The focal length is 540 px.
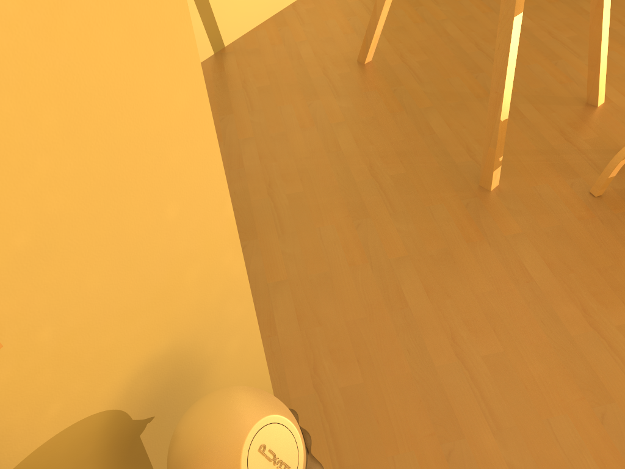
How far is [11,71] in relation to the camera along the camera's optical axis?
0.53m

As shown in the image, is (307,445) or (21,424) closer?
(21,424)

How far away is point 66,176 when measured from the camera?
630 mm

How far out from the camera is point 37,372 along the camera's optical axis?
698mm

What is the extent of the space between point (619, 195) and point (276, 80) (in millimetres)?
1531

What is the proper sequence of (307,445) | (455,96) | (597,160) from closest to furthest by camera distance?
(307,445) → (597,160) → (455,96)

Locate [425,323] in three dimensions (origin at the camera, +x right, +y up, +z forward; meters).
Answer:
(0.32, -0.25, 1.53)

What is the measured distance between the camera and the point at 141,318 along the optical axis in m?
0.84

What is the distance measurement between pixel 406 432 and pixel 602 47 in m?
1.67

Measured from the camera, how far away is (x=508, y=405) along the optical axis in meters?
1.34

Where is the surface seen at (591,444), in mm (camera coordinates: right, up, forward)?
(649, -488, 1261)

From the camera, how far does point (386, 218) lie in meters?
1.84

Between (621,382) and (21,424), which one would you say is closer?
(21,424)

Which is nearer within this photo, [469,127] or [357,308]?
[357,308]

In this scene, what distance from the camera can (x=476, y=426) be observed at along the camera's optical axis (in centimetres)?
131

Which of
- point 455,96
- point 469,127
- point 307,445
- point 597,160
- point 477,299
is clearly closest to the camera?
point 307,445

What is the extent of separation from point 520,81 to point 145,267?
2.13m

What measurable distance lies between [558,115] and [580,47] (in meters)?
0.64

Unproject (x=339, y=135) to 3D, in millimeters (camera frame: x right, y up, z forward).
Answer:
(111, 402, 2205)

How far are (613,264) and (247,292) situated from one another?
46.4 inches

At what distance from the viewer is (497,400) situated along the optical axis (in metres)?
1.35

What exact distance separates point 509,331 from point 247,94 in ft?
5.20

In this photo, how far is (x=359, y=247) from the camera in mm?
1754
